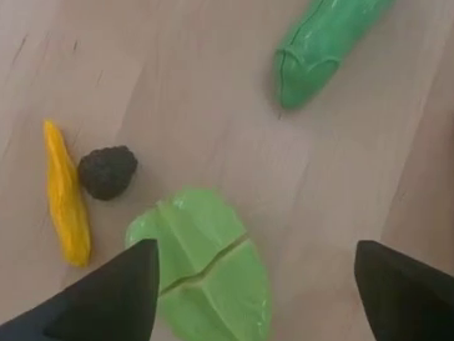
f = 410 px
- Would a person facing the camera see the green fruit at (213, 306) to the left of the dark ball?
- Yes.
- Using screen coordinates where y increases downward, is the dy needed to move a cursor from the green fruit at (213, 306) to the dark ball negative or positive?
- Negative.
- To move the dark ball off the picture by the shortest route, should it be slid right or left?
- Left.
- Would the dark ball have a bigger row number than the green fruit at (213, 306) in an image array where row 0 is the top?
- No.
